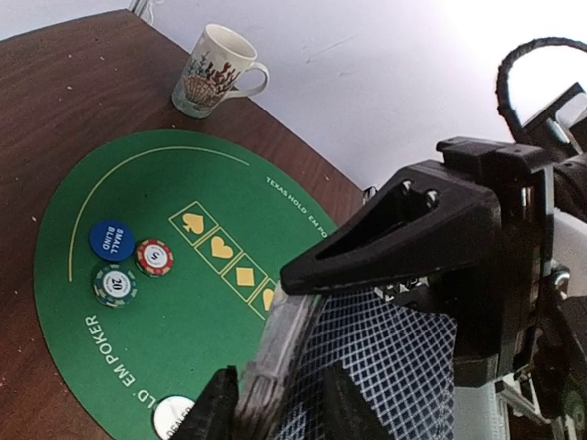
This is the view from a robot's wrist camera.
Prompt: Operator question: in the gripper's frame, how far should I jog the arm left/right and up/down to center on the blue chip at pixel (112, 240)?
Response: left: 17.3 centimetres, then down: 7.2 centimetres

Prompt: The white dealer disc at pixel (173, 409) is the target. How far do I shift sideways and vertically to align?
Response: left: 9.5 centimetres, then down: 18.0 centimetres

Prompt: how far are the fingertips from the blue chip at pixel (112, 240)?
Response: about 27.9 centimetres

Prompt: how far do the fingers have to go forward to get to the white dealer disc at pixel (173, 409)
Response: about 9.2 centimetres

